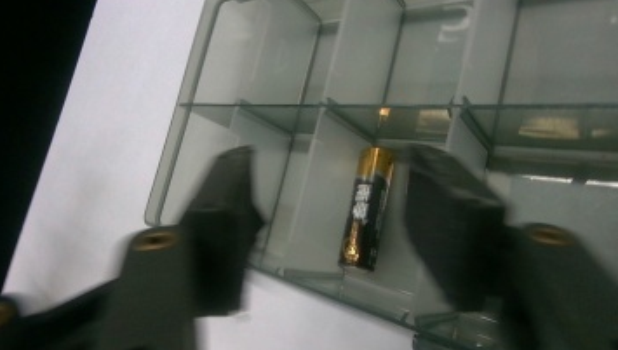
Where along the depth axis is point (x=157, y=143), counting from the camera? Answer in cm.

27.9 cm

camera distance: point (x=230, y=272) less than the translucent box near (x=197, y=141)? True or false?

true

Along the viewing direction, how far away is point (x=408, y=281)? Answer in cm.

14.7 cm

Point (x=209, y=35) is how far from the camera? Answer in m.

0.202 m

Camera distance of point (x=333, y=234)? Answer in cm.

15.1 cm

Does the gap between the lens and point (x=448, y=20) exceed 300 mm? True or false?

false

